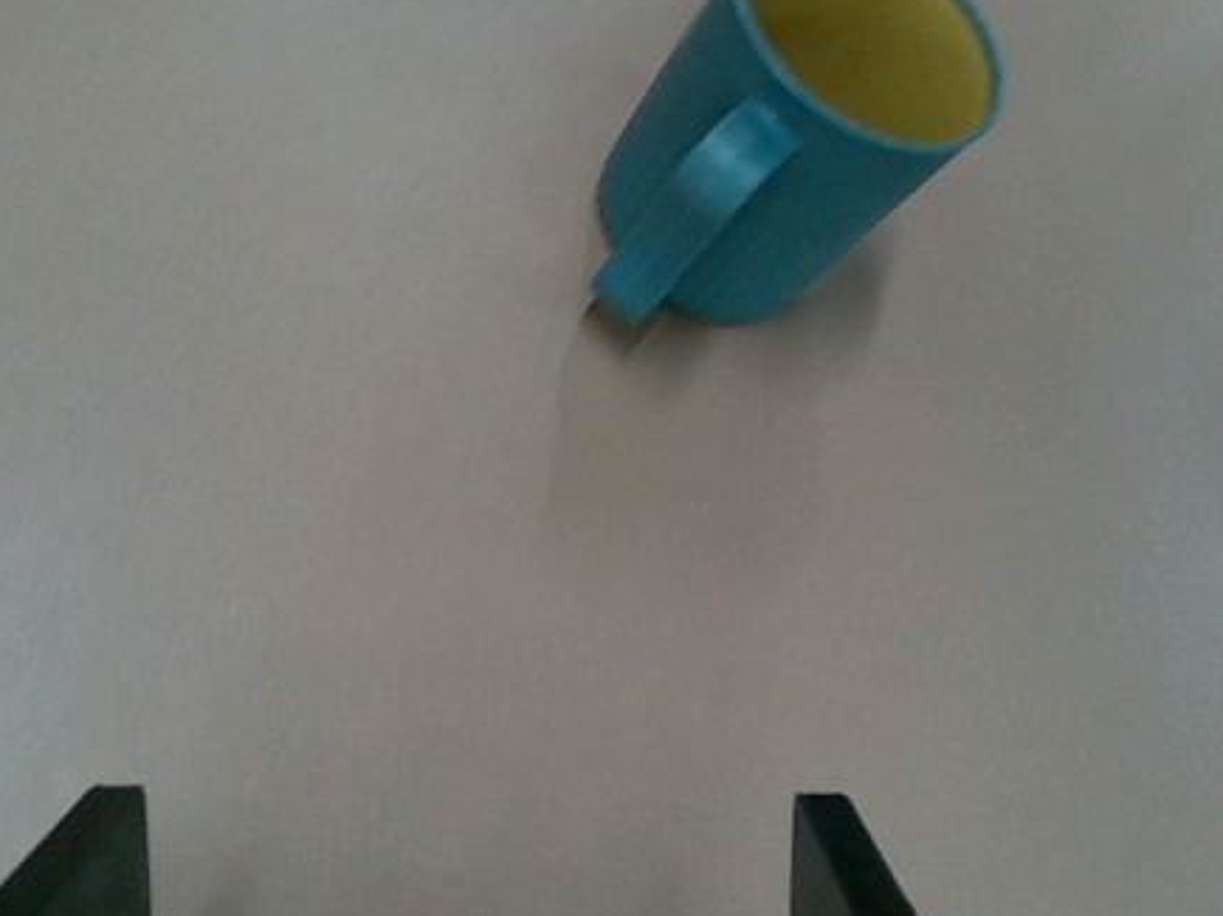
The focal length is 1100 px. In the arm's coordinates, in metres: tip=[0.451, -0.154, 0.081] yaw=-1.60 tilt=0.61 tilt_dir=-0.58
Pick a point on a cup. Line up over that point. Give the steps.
Cup: at (835, 66)
Spot straight below the gripper: (366, 837)
Error right in the image ≈ 0.115 m
Error up in the image ≈ 0.201 m
Image right, in the arm's axes = (cos(yaw), sin(yaw)) = (cos(-1.60), sin(-1.60)) = (-0.029, -1.000)
Image up, in the arm's axes = (-sin(yaw), cos(yaw)) = (1.000, -0.029)
Move = error right × image right + error up × image up = 0.115 × (-0.029, -1.000) + 0.201 × (1.000, -0.029) = (0.198, -0.121) m
Target = tip + move = (0.451, -0.154) + (0.198, -0.121) = (0.649, -0.275) m
Length of the move = √(0.198² + (-0.121)²) = 0.232 m
Lined up to begin with (within 0.02 m)? 0.232 ≥ 0.02, so no
